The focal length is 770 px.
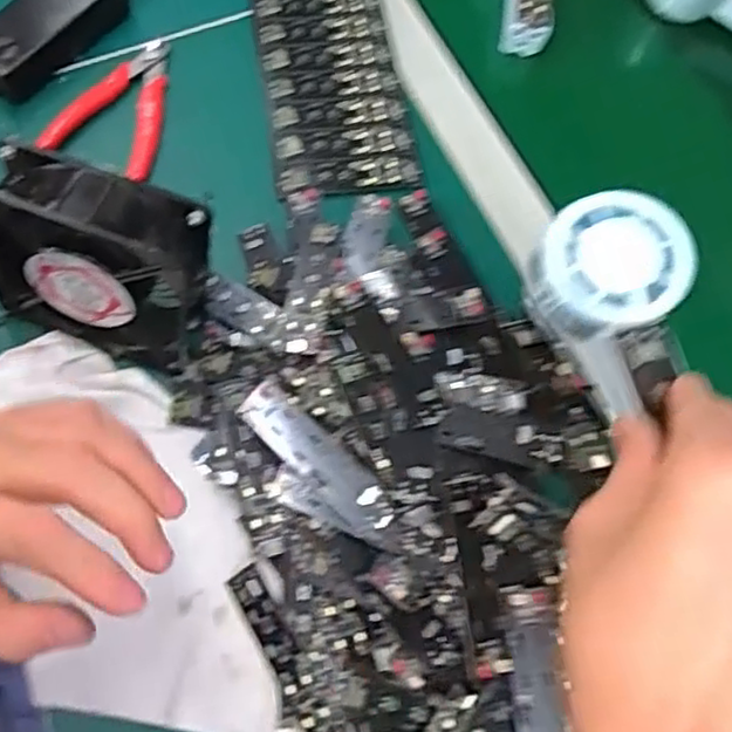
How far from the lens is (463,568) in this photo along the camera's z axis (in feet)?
1.369

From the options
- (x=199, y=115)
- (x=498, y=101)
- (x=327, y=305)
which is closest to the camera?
(x=327, y=305)

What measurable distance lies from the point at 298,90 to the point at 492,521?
316 millimetres

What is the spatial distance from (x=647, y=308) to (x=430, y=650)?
200 mm

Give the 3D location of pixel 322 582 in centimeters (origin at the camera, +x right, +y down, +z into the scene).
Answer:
(-2.5, 10.8, 42.2)

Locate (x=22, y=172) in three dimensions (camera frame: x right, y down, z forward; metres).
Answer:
(-0.178, -0.099, 0.373)

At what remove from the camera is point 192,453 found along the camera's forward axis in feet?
1.453

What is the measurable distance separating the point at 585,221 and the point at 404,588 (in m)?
0.194

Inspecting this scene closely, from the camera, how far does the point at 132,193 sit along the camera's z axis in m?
0.364

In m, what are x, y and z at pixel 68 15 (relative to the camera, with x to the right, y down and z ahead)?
(-0.206, -0.242, 0.487)

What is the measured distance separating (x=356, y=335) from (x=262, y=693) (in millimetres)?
186

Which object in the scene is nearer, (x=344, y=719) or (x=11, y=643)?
(x=11, y=643)

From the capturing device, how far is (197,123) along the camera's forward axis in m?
0.506

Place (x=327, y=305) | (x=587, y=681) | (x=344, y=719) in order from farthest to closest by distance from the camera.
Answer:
(x=327, y=305) → (x=344, y=719) → (x=587, y=681)

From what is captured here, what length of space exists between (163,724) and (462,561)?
0.167 metres

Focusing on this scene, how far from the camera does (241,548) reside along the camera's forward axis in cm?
43.5

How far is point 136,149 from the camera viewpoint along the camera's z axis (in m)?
0.493

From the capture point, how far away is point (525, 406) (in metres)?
0.432

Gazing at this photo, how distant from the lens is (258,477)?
42.8 centimetres

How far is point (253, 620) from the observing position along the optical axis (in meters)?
0.422

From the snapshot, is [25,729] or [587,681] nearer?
[587,681]

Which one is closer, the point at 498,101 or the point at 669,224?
the point at 669,224

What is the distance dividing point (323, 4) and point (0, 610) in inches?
18.23
